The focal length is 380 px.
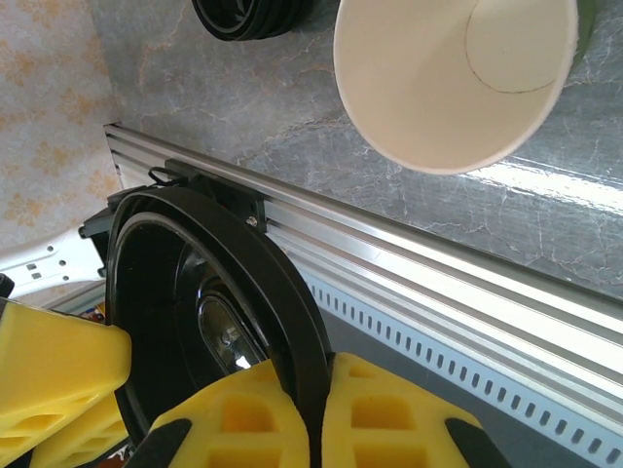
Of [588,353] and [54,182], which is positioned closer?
[588,353]

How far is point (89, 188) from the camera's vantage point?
2.211 ft

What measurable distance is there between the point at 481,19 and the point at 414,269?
7.40 inches

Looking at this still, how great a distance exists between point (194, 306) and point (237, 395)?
67mm

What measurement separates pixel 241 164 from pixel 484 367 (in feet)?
1.03

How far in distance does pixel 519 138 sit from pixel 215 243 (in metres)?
0.10

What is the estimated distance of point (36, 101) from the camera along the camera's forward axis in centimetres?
57.7

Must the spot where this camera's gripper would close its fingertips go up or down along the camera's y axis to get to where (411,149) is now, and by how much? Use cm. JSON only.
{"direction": "up", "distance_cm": 6.9}

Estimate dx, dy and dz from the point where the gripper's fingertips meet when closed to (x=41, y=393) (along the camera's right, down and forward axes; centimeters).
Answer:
(-7.8, 1.1, 1.3)

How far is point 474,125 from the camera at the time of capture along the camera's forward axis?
171 millimetres

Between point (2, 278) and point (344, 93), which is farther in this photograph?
point (2, 278)

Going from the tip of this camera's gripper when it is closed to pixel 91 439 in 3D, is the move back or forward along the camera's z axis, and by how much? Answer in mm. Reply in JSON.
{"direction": "forward", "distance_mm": 44}

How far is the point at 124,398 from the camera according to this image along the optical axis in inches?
5.16

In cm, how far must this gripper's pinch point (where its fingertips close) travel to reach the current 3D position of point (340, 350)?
37.7

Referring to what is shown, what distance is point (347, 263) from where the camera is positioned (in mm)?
378

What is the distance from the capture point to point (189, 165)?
50.0cm

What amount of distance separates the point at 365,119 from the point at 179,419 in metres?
0.14

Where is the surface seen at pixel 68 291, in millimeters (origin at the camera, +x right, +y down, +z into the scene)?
(-456, 111, 696)

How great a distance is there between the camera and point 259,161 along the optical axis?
0.41 meters

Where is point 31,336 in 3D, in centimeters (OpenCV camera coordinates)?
(-8.4, 3.1, 11.1)

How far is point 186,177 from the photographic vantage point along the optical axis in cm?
48.8

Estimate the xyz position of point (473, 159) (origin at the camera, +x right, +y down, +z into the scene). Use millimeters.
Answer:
(59, -26, 141)

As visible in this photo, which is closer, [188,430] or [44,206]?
[188,430]

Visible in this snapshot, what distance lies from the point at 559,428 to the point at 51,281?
48.1 cm

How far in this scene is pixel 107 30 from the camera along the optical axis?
1.687 ft

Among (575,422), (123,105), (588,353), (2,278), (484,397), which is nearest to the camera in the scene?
(588,353)

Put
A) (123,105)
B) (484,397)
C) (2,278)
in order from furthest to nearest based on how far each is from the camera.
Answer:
(123,105) > (2,278) > (484,397)
